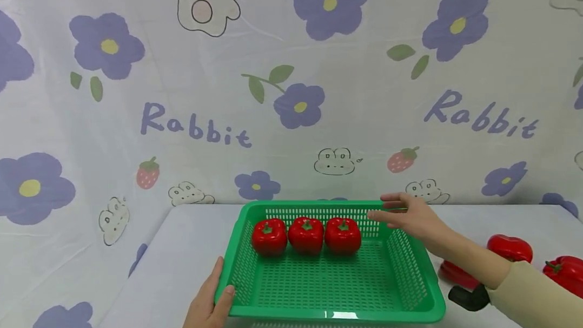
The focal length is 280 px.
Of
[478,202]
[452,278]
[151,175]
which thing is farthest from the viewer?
[478,202]

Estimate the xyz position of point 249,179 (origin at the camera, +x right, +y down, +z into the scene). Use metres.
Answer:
(-0.110, 0.045, 0.725)

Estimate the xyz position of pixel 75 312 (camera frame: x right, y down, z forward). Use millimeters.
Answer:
(-369, 282, 481)

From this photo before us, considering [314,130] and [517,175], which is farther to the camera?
[517,175]

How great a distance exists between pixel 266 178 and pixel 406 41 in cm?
43.9

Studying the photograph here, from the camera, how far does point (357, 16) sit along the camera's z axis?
0.47m

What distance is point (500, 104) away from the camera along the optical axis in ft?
1.89

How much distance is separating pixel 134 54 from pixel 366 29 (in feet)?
1.42

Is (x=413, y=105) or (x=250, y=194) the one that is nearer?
(x=413, y=105)

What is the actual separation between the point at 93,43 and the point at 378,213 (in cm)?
58.8

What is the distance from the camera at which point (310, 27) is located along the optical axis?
0.49 metres

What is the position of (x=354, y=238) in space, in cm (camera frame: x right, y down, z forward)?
(12.2, 16.2, 54.9)

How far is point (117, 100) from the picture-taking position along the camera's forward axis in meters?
0.56

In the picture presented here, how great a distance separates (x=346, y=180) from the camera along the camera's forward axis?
0.69 m

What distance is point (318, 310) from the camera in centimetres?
50.1

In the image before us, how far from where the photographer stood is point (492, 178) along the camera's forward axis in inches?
27.41

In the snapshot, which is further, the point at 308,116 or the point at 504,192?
the point at 504,192

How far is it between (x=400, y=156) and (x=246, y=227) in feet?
1.27

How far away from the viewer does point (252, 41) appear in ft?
1.68

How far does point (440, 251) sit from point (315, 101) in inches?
14.42

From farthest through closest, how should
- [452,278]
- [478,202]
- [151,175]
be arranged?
[478,202] → [151,175] → [452,278]

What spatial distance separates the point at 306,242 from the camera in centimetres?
56.3

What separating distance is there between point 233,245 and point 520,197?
30.16 inches
